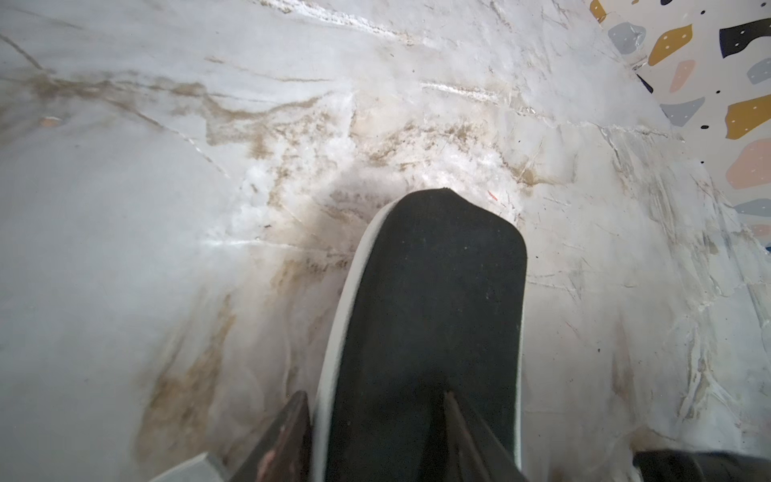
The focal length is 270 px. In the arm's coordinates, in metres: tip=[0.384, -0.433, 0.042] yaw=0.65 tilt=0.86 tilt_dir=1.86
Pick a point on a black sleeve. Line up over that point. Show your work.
Black sleeve: at (430, 317)
Where the gripper would land: (381, 403)
Error right in the picture ≈ 0.015 m
Error up in the picture ≈ 0.028 m
Picture right, in the arm's axes = (cos(yaw), sin(yaw)) = (cos(0.65), sin(0.65)) = (0.796, 0.605)
Picture up, in the arm's axes = (-sin(yaw), cos(yaw)) = (-0.605, 0.796)
Move = error right × picture right + error up × picture up = 0.015 × (0.796, 0.605) + 0.028 × (-0.605, 0.796) = (-0.005, 0.031) m
New position = tip + move = (0.384, -0.433) + (-0.005, 0.031) = (0.379, -0.402) m
Distance to move = √((-0.005)² + 0.031²) = 0.031 m
Lined up before moving (within 0.02 m)? 0.031 ≥ 0.02, so no
